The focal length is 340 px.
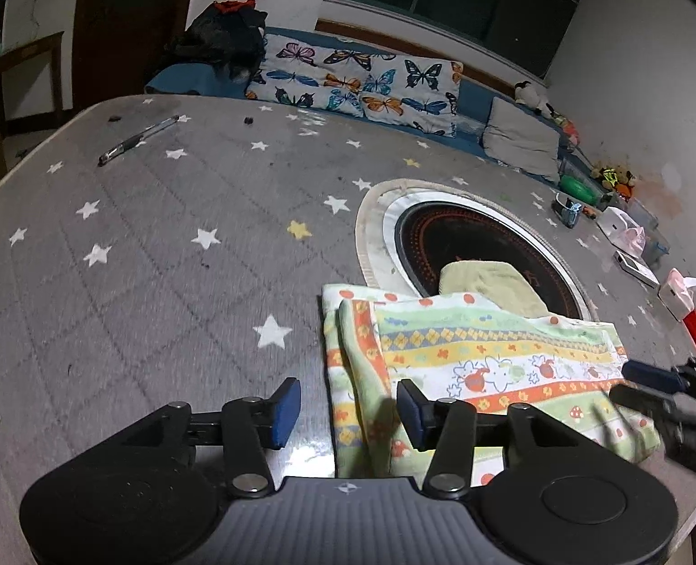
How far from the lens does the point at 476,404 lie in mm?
177

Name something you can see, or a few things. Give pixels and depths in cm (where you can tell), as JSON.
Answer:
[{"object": "tissue pack", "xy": [678, 294]}, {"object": "butterfly pillow", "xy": [361, 90], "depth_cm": 158.8}, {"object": "pale yellow cloth", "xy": [488, 284], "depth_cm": 28.4}, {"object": "round black cooktop", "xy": [465, 230], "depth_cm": 36.4}, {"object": "pen", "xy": [139, 139], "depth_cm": 32.0}, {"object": "grey pillow", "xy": [524, 139], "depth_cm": 181.2}]

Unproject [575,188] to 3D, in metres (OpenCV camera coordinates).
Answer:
(1.386, -0.600, 1.678)

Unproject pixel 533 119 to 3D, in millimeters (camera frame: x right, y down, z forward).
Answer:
(1199, -1084, 1783)

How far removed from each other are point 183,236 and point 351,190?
179 mm

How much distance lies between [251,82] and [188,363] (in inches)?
66.16

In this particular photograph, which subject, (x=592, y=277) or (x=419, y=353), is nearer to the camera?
(x=419, y=353)

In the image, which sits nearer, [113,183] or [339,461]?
[339,461]

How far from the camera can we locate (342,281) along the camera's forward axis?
0.25m

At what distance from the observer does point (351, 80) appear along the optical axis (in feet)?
5.09

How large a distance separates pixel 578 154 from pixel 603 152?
0.674 feet

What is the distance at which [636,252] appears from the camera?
555mm

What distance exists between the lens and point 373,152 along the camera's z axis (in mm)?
438

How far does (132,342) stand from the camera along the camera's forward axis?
0.546 ft

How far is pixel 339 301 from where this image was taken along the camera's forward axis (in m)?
0.22

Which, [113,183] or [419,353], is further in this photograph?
[113,183]

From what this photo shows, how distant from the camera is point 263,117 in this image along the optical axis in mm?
442

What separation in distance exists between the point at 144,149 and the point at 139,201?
4.47 inches
